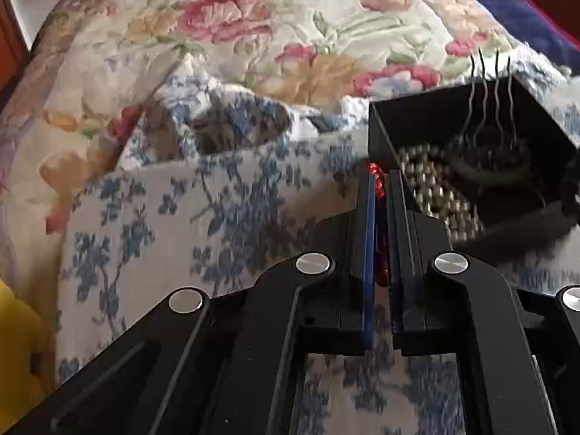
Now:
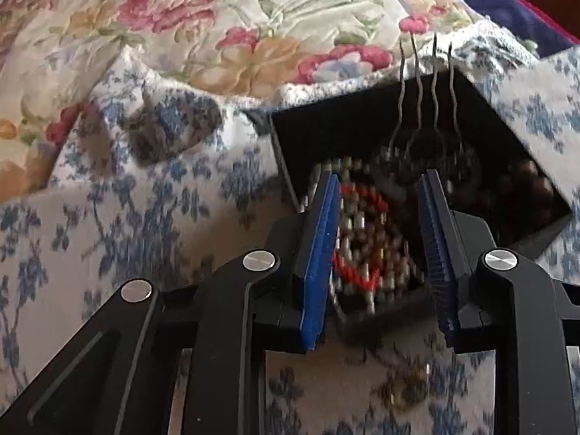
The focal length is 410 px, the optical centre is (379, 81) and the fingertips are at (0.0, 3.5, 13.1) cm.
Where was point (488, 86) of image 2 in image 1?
[537, 93]
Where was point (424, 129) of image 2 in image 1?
[488, 122]
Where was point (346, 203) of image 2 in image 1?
[427, 178]
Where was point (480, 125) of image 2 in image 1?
[533, 122]
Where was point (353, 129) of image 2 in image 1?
[429, 121]
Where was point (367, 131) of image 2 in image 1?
[443, 122]
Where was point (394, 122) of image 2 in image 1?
[465, 115]
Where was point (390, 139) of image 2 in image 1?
[462, 128]
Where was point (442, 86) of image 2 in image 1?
[502, 89]
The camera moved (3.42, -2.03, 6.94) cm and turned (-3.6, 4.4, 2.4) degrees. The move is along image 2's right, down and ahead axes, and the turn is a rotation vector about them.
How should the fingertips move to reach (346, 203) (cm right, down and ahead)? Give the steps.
Match in image 1: (427, 178)
Lens distortion: small
With the camera's turn undone = (427, 178) rotated by (3.6, -4.4, -2.4) degrees = (398, 149)
Parallax in y = 149 − 203 = -54 px
Pixels from centre = 149 − 81 = 68 px
Depth = (focal length × move down − pixels from centre × move ahead) / parallax = (410 × (-2.03) − 68 × 6.94) / (-54) = (-832.3 − 471.92) / (-54) = -1304.22 / (-54) = 24.2 cm
Right of the camera ≈ -2.0 cm
Down from the camera ≈ 7.4 cm
From the fingertips = (right, down, depth) − fingertips = (-2.0, 7.4, 24.2) − (0.0, 3.5, 13.1) = (-2.0, 3.9, 11.1) cm
Would the fingertips close on that exact spot? no
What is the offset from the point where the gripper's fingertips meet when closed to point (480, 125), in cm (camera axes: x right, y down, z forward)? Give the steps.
Match in image 1: (533, 122)
Lens distortion: small
With the camera's turn undone = (533, 122) rotated by (3.6, -4.4, -2.4) degrees = (499, 90)
Parallax in y = 90 − 125 = -35 px
Pixels from centre = 90 − 81 = 9 px
Depth = (focal length × move down − pixels from centre × move ahead) / parallax = (410 × (-2.03) − 9 × 6.94) / (-35) = (-832.3 − 62.46) / (-35) = -894.76 / (-35) = 25.6 cm
Right of the camera = (x − centre x) × depth / focal length = (480 − 379) × 25.6 / 410 = 6.3 cm
Down from the camera = (y − centre y) × depth / focal length = (125 − 81) × 25.6 / 410 = 2.7 cm
From the fingertips = (right, down, depth) − fingertips = (6.3, 2.7, 25.6) − (0.0, 3.5, 13.1) = (6.3, -0.8, 12.5) cm
Would the fingertips close on that exact spot? no
